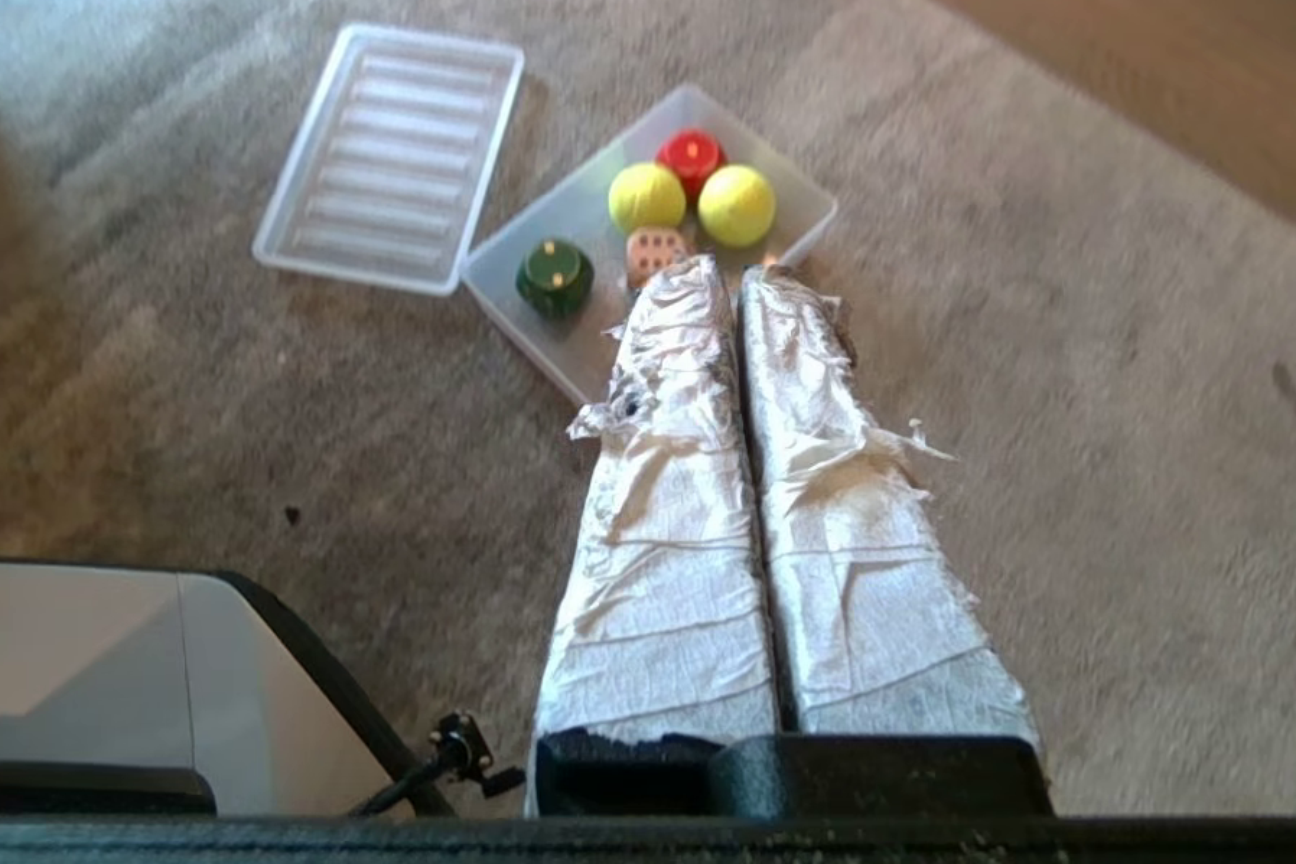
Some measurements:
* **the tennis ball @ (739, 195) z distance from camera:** 769 mm
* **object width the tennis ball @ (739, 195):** 64 mm
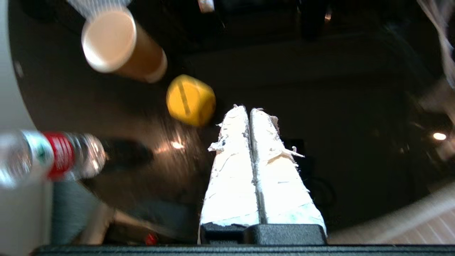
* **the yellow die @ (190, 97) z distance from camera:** 309 mm
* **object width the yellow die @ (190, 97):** 70 mm
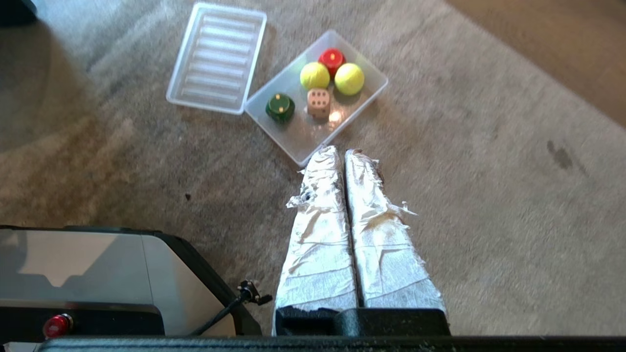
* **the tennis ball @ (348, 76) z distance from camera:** 674 mm
